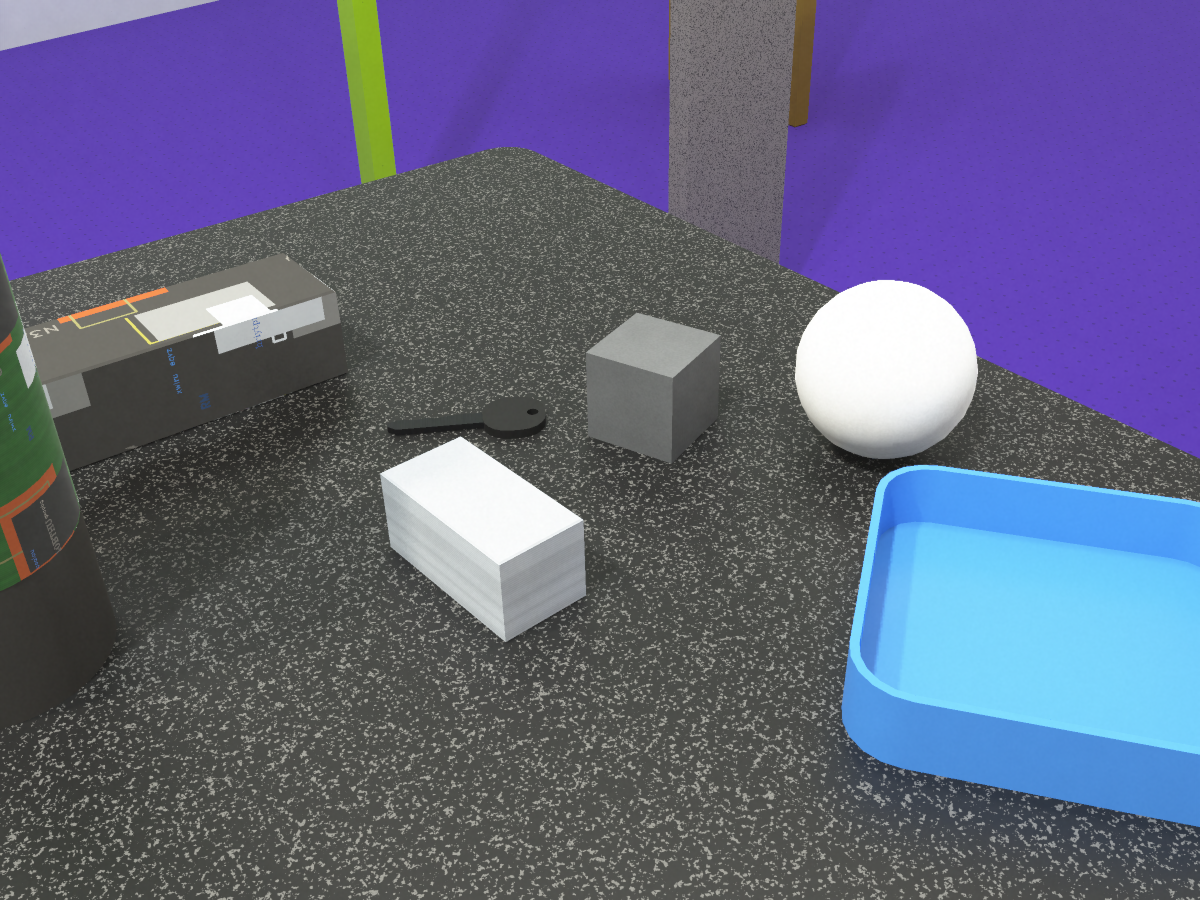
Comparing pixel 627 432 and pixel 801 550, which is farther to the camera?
pixel 627 432

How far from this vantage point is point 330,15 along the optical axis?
10.715ft

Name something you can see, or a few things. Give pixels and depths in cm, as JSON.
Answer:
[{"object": "cube", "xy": [653, 386], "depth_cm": 38.8}, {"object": "block", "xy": [485, 536], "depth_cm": 32.5}]

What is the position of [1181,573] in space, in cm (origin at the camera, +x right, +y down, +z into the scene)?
(16.3, 3.5, 34.4)

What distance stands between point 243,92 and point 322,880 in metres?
2.711

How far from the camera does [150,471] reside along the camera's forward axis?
1.321 feet

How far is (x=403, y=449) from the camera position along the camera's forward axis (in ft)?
1.347

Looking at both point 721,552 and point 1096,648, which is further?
point 721,552

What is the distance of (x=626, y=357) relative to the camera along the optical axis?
0.394 metres

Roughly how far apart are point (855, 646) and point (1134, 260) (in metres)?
1.830

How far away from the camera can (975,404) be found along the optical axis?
1.401ft

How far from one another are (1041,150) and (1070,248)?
44.9 centimetres

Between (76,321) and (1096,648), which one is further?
(76,321)

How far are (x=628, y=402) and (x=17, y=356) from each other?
0.184 m

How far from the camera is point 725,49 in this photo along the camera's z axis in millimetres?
1498

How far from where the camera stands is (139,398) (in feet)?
1.333

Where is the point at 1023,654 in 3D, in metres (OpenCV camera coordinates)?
(0.110, 0.053, 0.319)

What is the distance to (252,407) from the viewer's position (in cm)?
43.5
